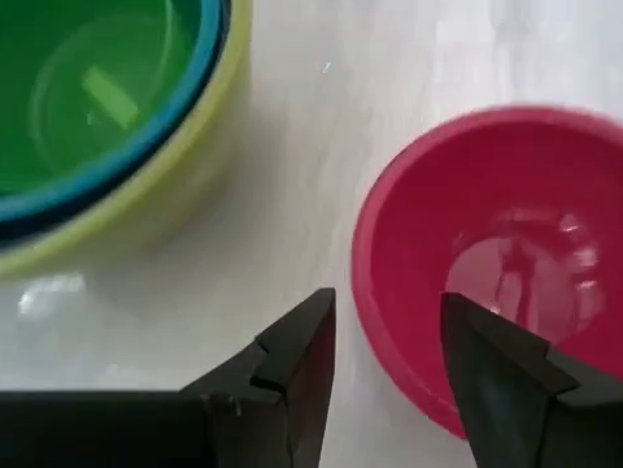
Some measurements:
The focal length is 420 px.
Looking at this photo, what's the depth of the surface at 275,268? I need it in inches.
About 6.9 in.
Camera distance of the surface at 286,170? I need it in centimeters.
Depth: 19.3 cm.
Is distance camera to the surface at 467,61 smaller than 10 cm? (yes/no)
no
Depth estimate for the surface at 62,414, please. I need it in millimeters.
Its depth is about 37 mm.
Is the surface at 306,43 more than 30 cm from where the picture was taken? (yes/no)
no
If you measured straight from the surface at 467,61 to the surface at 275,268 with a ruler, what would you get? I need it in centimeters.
Just about 13.5 cm.
